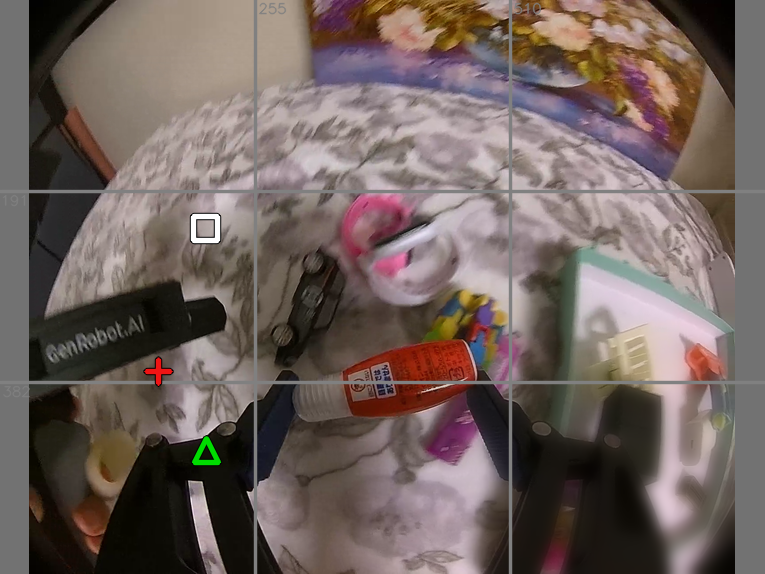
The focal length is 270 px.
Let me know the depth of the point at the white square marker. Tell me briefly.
21.6 cm, roughly.
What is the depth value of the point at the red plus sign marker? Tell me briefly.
Looks like 16.4 cm.
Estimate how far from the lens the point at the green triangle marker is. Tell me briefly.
Roughly 6.0 cm from the viewpoint.
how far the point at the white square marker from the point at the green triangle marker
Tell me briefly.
It comes to 22.8 cm.
